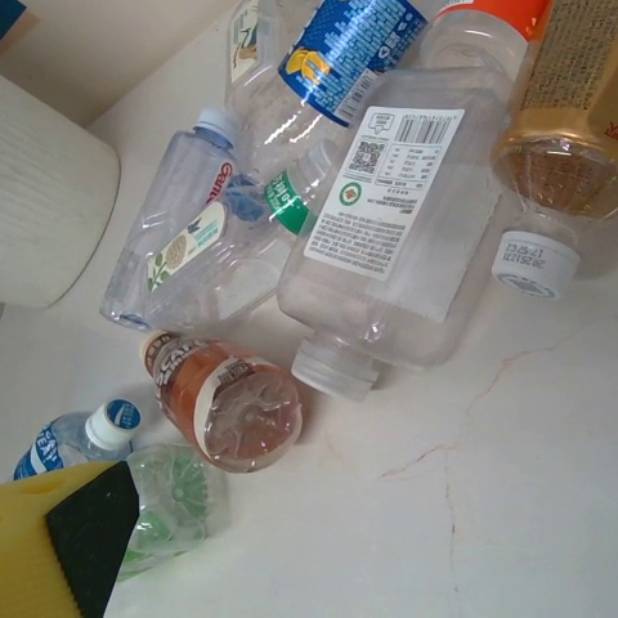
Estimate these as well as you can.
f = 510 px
The white-labelled bottle located at (75, 438) is the destination. Which way should the brown bottle located at (233, 402) be pushed: left or right?
A: left
B: right
A

If the robot picked up the white-labelled bottle located at (75, 438), would it need to carry it left or right to reach the white label located at (384, 180)?
A: left
B: right
B

do the fingertips undershoot the white label located at (384, 180) when the gripper goes 9 centimeters forward?
A: Yes
B: No
A

The white-labelled bottle located at (75, 438) won't move. To reach it, does the white label located at (384, 180) go up or down in the image?
A: down
B: up
A

Does the gripper overshoot the brown bottle located at (233, 402) with its fingertips when it advances 30 centimeters in its pointing direction?
A: Yes
B: No
A

